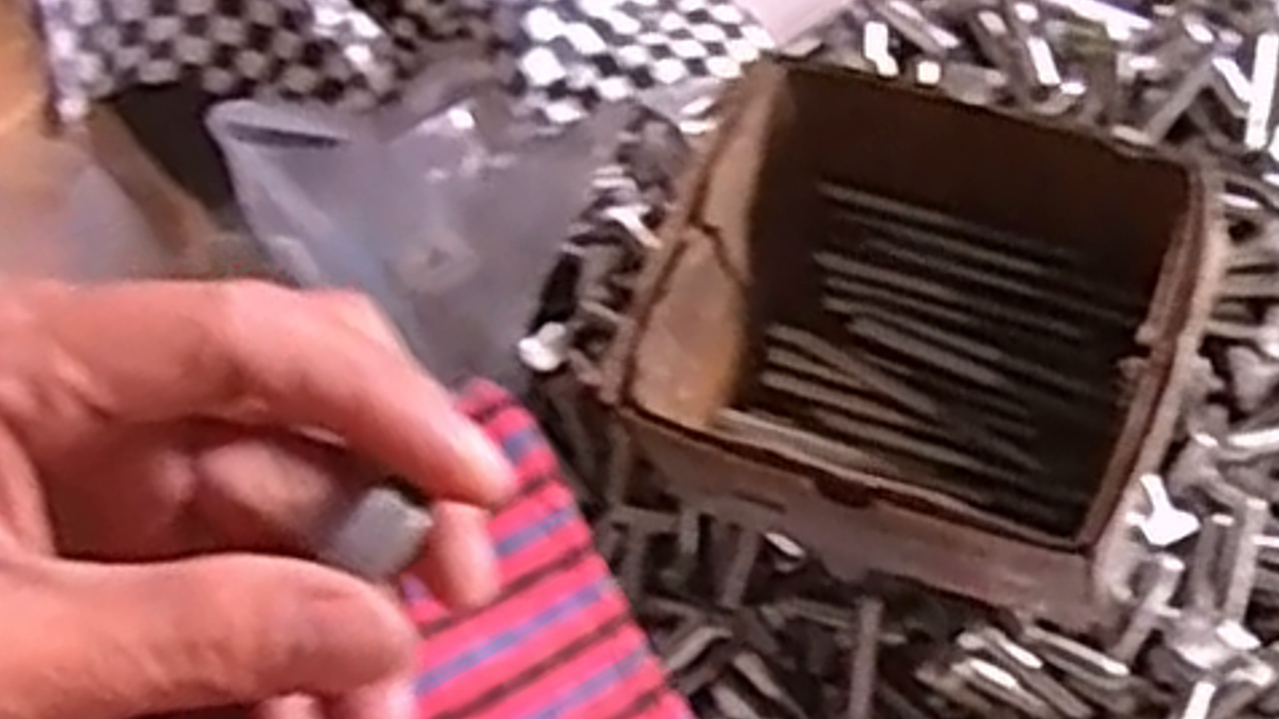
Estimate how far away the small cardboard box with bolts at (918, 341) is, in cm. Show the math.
Opposite edges: (649, 266), (1175, 420)
Actual size ~ 17.0 cm
Size in pixels = sqrt((1175 - 649)**2 + (420 - 266)**2) = 548 px
Focal length ~ 1740 px
Distance = focal length * actual size / size in pixels = 1740 * 17.0 / 548 = 54.0 cm
